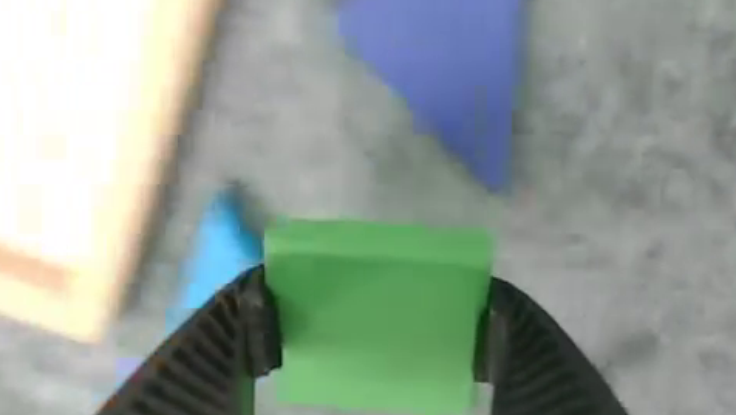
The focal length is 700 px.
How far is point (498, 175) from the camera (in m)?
0.139
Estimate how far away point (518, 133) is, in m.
0.143
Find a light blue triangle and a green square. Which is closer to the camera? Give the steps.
Light blue triangle: at (215, 254), depth ≈ 14.3 cm
Green square: at (376, 279), depth ≈ 11.6 cm
Comparison: 11.6 < 14.3
Closer to the camera: green square
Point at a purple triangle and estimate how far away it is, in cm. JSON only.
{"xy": [458, 45], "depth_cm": 12.7}
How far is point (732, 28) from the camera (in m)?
0.134
